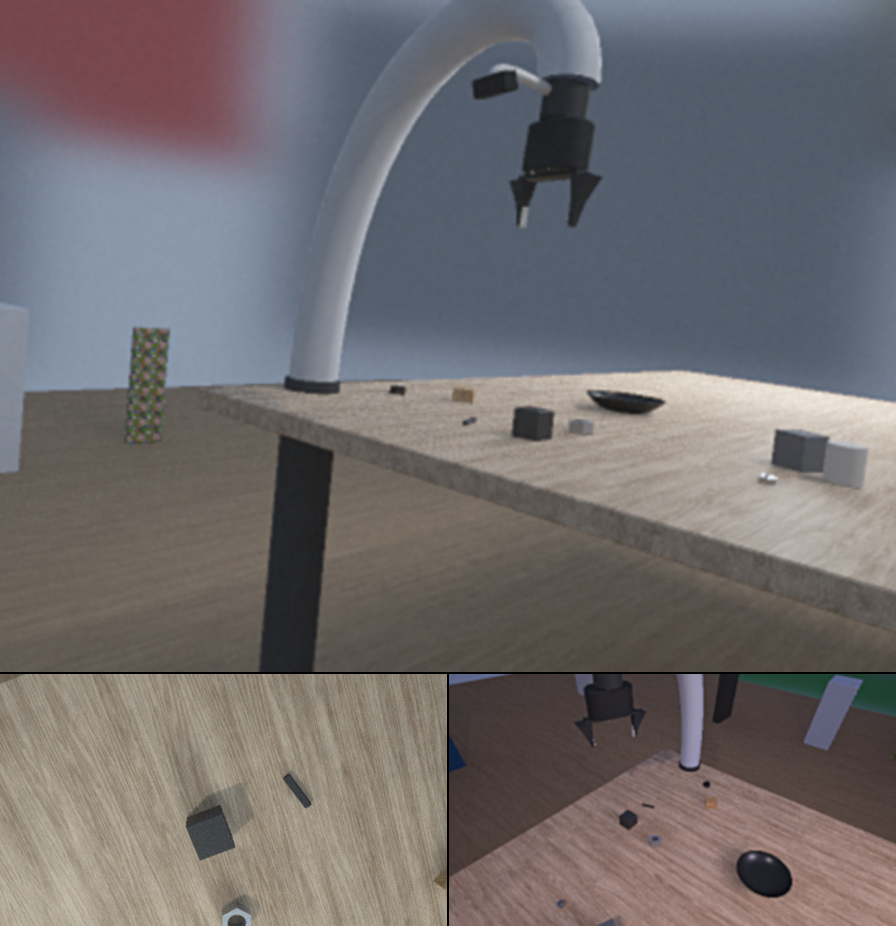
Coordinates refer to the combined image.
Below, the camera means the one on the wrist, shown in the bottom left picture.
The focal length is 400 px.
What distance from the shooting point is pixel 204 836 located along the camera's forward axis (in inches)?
15.36

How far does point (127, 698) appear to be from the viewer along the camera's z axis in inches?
15.62

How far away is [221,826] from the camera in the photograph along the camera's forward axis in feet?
1.277

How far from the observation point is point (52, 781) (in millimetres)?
408

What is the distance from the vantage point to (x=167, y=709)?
0.401 m

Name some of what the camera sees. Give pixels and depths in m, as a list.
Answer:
- block [210, 832]: 0.390 m

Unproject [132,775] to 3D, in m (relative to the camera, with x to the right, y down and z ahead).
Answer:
(-0.095, -0.025, 0.412)

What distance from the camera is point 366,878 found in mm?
452

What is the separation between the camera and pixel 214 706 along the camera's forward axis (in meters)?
0.404

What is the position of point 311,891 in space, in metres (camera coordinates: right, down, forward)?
(0.100, 0.105, 0.451)

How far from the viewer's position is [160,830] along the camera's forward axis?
1.397ft
